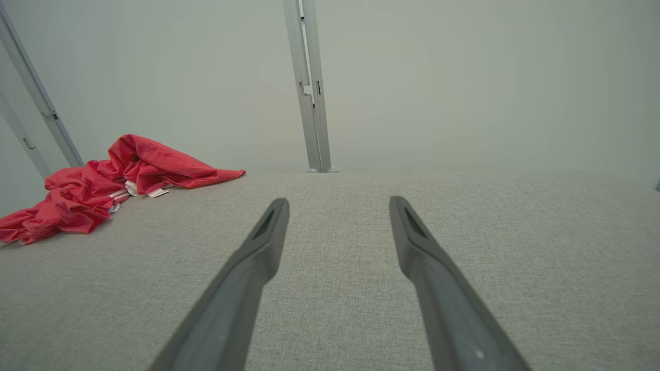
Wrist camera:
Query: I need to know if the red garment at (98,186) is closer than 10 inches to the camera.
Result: no
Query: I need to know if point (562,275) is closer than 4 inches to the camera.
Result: no
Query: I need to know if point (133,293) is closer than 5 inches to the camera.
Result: no
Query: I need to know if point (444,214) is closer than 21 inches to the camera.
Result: yes
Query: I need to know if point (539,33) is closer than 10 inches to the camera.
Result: no
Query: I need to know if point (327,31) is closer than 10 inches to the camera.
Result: no
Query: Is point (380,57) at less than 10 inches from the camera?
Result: no
